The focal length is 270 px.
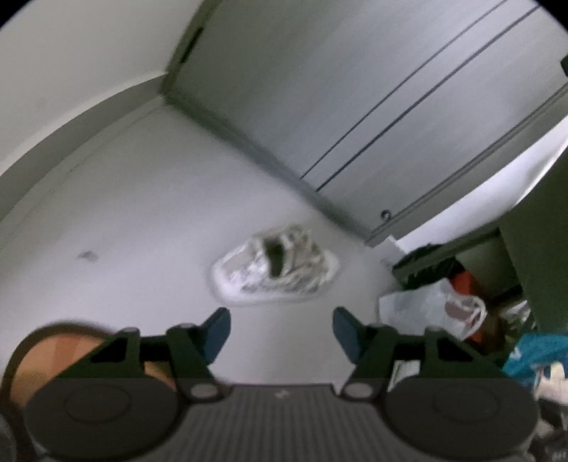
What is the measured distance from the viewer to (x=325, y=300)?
21.93 inches

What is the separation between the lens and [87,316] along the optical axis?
27.4cm

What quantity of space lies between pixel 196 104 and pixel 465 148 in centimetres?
65.8

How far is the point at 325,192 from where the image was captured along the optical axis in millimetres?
668

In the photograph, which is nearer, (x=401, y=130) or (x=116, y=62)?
(x=116, y=62)

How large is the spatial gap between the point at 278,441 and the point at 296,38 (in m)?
0.598

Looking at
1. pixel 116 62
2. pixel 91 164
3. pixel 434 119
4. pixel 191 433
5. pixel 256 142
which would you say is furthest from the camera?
pixel 256 142

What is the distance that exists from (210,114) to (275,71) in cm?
19.3

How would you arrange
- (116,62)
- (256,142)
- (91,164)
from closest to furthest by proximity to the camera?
(116,62) → (91,164) → (256,142)

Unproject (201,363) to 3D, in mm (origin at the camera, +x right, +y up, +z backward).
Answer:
(-25, -35, -72)

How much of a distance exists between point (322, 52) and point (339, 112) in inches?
5.63

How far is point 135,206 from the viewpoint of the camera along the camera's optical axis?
402 millimetres

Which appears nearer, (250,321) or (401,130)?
(250,321)

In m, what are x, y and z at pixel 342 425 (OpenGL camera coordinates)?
(0.012, -0.036, -0.045)

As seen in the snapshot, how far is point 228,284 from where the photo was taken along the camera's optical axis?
1.262 ft

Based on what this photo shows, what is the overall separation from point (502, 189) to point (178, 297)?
789 millimetres

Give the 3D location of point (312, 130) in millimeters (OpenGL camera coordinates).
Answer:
(67, 270, -556)

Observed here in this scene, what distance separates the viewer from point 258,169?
648 mm

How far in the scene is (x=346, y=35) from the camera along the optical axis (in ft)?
1.262

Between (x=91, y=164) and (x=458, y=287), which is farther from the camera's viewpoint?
(x=458, y=287)

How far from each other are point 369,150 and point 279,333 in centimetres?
44.4

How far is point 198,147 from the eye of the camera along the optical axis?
1.850 feet

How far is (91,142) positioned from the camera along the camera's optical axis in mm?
374
